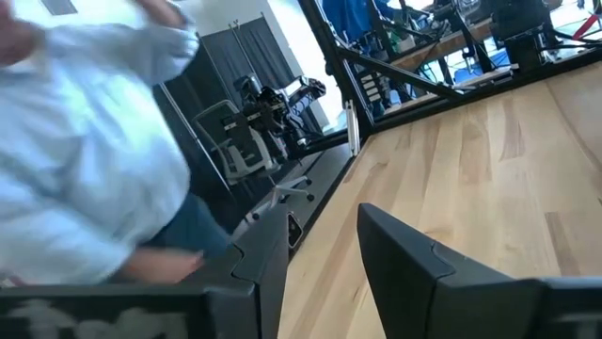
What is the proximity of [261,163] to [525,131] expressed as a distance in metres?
2.247

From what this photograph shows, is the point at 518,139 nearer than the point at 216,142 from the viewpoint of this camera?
Yes

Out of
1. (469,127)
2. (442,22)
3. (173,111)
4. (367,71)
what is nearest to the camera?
(469,127)

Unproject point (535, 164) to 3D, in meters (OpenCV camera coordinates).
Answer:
(0.301, -0.006, 0.387)

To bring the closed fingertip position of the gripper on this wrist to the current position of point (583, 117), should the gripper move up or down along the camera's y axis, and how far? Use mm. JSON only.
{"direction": "up", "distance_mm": 91}

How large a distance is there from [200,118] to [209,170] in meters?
0.477

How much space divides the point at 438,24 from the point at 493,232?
1.593 meters

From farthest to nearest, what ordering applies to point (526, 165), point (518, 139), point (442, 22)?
1. point (442, 22)
2. point (518, 139)
3. point (526, 165)

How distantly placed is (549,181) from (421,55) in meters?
1.547

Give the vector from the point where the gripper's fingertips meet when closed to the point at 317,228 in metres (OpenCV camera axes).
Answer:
(0.020, 0.082, 0.415)

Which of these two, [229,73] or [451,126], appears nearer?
[451,126]

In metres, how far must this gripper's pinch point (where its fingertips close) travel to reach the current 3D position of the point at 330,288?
0.297

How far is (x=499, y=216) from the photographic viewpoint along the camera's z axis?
1.121 ft

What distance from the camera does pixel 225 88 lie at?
305.4 cm

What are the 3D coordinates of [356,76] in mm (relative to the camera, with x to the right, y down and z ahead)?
(141, -230, 765)

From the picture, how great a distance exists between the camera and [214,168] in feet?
9.343

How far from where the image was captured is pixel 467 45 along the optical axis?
4.959 ft

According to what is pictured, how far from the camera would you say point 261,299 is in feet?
0.195

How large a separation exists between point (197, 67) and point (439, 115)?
264.0cm

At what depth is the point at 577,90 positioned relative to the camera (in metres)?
0.493

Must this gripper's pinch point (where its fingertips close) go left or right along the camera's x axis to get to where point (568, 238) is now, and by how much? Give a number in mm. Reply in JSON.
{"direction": "right", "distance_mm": 235}

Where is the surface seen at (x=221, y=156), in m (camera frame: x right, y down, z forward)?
(-0.710, -0.114, 2.804)

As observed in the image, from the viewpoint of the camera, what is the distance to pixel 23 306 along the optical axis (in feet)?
0.116

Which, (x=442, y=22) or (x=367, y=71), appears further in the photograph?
(x=442, y=22)

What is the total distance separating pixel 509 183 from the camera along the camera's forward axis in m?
0.382

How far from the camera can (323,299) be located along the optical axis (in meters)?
0.366

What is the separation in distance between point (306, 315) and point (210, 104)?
277.9 centimetres
